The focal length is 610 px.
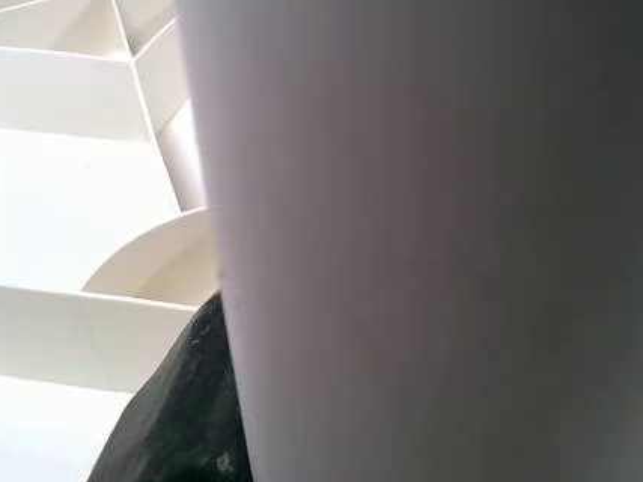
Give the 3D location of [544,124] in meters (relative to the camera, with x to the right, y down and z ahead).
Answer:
(0.017, -0.009, 0.044)

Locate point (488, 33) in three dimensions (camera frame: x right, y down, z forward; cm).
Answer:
(1.2, -1.5, 4.2)

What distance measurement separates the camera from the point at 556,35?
0.135 feet

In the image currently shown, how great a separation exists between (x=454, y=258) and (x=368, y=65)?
0.018m

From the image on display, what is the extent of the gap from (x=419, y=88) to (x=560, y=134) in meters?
0.011

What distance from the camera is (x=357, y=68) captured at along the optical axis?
0.148ft

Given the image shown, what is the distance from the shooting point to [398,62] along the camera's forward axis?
0.144 ft

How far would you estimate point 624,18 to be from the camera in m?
0.040

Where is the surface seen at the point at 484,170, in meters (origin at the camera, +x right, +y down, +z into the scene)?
(0.013, -0.005, 0.046)

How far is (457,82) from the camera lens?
4.4 cm

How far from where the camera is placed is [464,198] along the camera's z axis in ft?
0.157

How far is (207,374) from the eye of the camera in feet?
0.212

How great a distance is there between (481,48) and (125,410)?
2.03 inches

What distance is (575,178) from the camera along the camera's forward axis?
4.6 cm

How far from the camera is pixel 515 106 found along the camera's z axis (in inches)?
1.72
